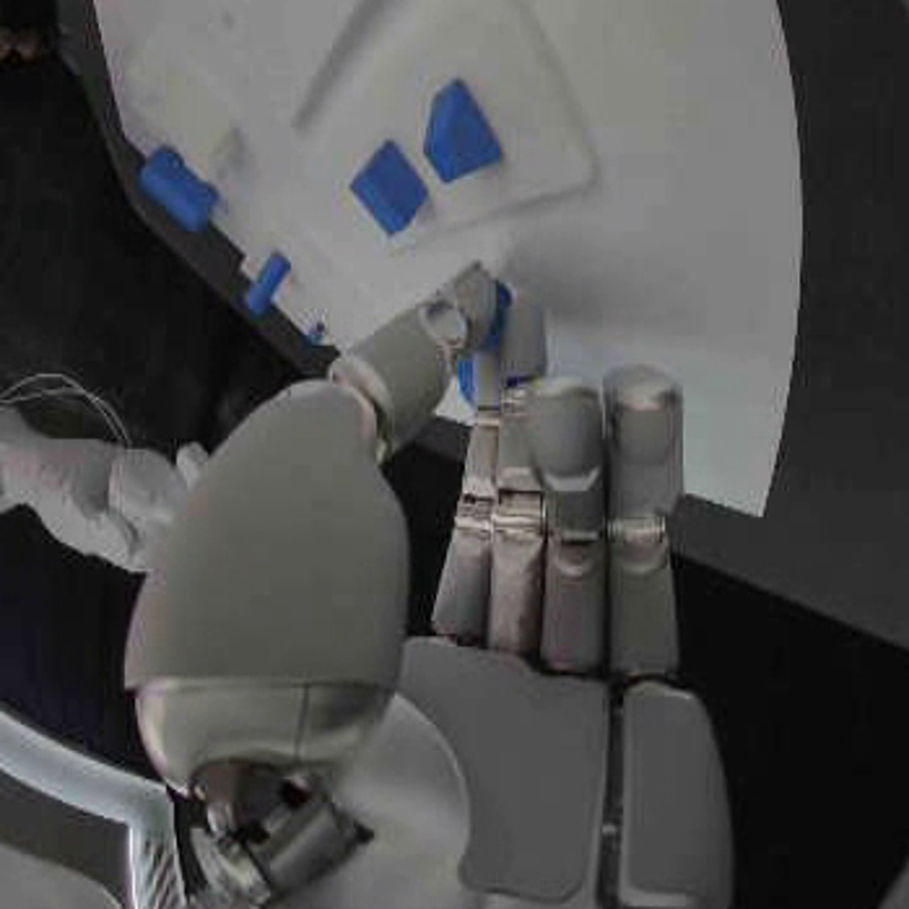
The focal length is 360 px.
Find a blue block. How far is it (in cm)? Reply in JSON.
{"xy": [460, 141], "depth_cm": 7.9}
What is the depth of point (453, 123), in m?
0.076
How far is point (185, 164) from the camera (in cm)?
21.2
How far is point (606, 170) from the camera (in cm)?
7.9
